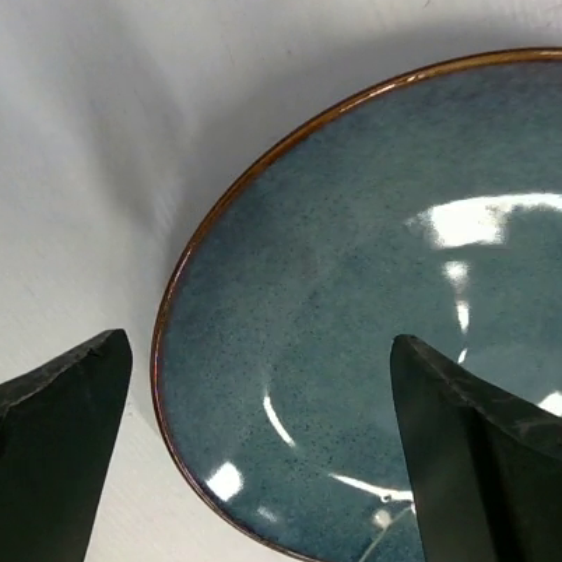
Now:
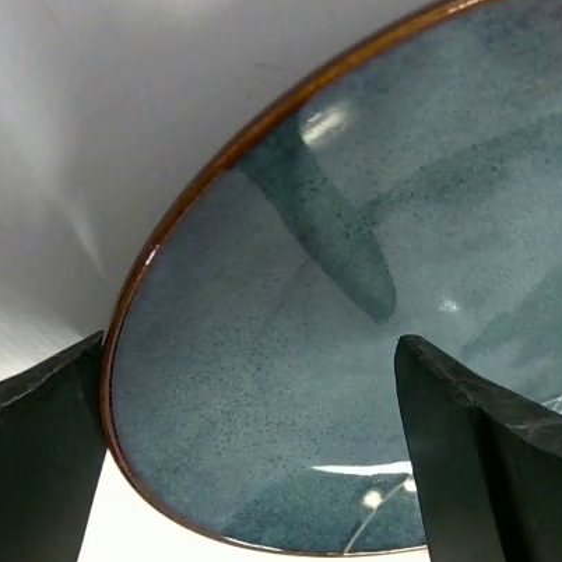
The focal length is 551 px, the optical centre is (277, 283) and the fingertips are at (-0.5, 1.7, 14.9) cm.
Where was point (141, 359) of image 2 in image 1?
[183, 338]
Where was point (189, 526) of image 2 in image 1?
[216, 510]
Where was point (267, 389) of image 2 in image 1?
[283, 390]
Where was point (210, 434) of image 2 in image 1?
[235, 423]
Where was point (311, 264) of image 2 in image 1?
[311, 279]
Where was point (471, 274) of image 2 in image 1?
[444, 299]
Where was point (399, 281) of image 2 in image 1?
[384, 301]
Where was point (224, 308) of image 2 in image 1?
[245, 307]
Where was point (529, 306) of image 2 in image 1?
[500, 333]
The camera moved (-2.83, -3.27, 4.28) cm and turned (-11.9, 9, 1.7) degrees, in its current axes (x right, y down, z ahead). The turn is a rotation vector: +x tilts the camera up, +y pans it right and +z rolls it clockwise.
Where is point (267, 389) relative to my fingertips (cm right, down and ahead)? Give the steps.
In image 1: (283, 390)
Lens distortion: small
With the camera's turn undone = (283, 390) rotated by (11.9, -9, -1.7) degrees = (198, 276)
Disparity in y = 276 − 389 = -113 px
Pixels from centre = 276 − 283 = -7 px
Depth = (focal length × move down − pixels from centre × move ahead) ÷ disparity = (551 × (-3.27) − (-7) × 4.28) ÷ (-113) = (-1801.77 − (-29.96)) ÷ (-113) = -1771.81 ÷ (-113) = 15.7 cm
Right of the camera = (x − centre x) × depth ÷ focal length = (267 − 277) × 15.7 ÷ 551 = -0.3 cm
Down from the camera = (y − centre y) × depth ÷ focal length = (389 − 283) × 15.7 ÷ 551 = 3.0 cm
From the fingertips = (right, down, depth) − fingertips = (-0.3, 3.0, 15.7) − (-0.5, 1.7, 14.9) = (0.2, 1.3, 0.8) cm
Is that point where the fingertips would close? maybe
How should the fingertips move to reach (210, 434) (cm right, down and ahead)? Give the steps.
In image 1: (235, 423)
Lens distortion: small
With the camera's turn undone = (235, 423) rotated by (11.9, -9, -1.7) degrees = (151, 310)
Disparity in y = 310 − 434 = -124 px
Pixels from centre = 310 − 283 = 27 px
Depth = (focal length × move down − pixels from centre × move ahead) ÷ disparity = (551 × (-3.27) − 27 × 4.28) ÷ (-124) = (-1801.77 − 115.56) ÷ (-124) = -1917.33 ÷ (-124) = 15.5 cm
Right of the camera = (x − centre x) × depth ÷ focal length = (210 − 277) × 15.5 ÷ 551 = -1.9 cm
Down from the camera = (y − centre y) × depth ÷ focal length = (434 − 283) × 15.5 ÷ 551 = 4.2 cm
From the fingertips = (right, down, depth) − fingertips = (-1.9, 4.2, 15.5) − (-0.5, 1.7, 14.9) = (-1.4, 2.5, 0.6) cm
Is that point where the fingertips would close? no
